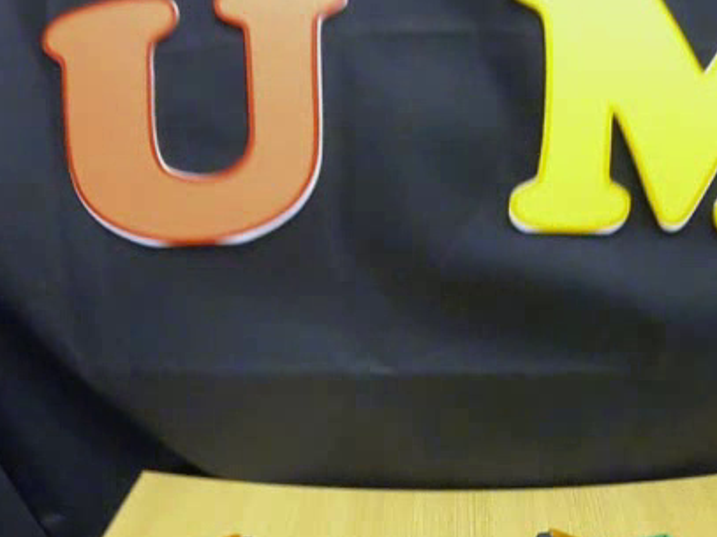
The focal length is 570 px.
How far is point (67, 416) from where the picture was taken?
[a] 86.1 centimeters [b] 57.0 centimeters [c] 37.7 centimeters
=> b
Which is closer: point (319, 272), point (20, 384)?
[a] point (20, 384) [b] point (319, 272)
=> b
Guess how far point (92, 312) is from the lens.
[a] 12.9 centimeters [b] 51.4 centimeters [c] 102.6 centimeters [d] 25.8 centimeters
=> b
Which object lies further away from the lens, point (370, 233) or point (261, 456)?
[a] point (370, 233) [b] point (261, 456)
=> b
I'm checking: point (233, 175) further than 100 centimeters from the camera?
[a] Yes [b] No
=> b
